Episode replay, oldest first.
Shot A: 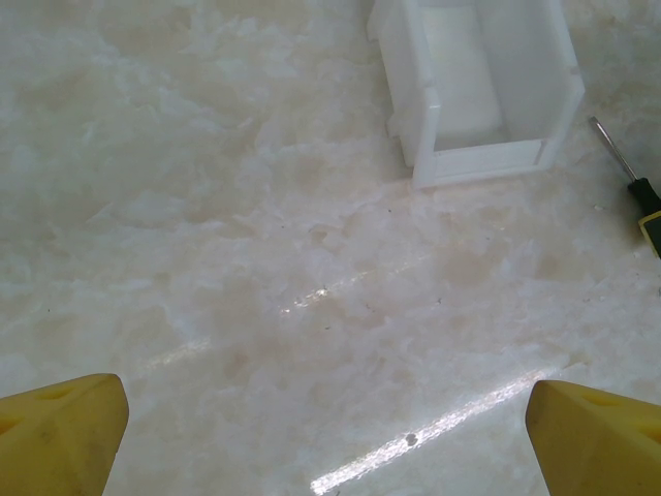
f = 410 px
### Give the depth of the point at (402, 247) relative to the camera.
Approximately 13.1 inches.

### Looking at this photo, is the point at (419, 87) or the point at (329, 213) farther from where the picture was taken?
The point at (329, 213).

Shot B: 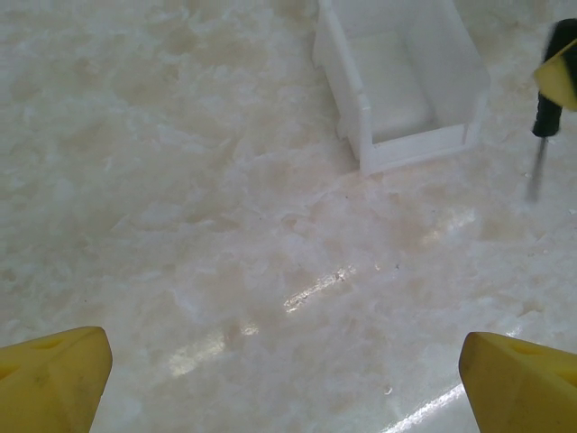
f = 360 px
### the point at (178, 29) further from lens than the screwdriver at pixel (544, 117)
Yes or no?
Yes.

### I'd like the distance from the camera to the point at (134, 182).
Approximately 13.9 inches.

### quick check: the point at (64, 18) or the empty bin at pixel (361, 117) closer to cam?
The empty bin at pixel (361, 117).

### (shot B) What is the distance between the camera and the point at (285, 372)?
Approximately 12.3 inches.

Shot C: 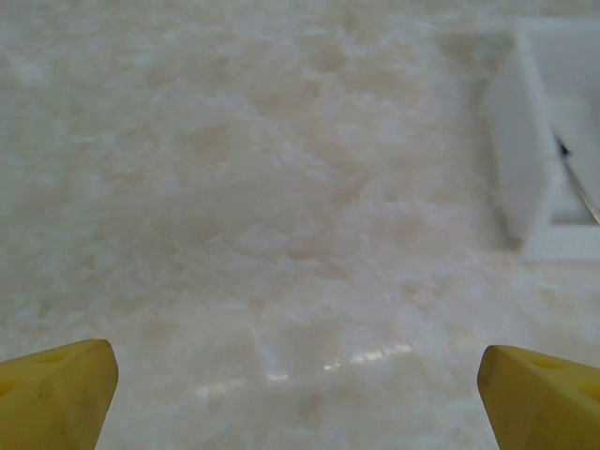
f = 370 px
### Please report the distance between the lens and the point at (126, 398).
Approximately 10.7 inches.

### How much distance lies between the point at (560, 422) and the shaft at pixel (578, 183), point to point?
Approximately 12.9 inches.

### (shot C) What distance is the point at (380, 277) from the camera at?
Approximately 11.7 inches.

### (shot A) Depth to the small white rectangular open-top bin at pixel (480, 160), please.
Approximately 12.2 inches.

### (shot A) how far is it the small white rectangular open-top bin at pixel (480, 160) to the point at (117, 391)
Approximately 11.6 inches.

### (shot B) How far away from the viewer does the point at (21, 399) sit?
Approximately 2.5 inches.

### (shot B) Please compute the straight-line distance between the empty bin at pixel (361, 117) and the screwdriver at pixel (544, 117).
Approximately 5.0 inches.

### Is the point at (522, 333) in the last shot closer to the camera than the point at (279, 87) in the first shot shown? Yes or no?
Yes.

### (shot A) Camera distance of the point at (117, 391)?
Approximately 3.6 inches.

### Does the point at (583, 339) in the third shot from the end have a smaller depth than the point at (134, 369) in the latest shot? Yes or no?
No.

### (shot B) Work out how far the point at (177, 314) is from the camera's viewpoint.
Approximately 12.7 inches.

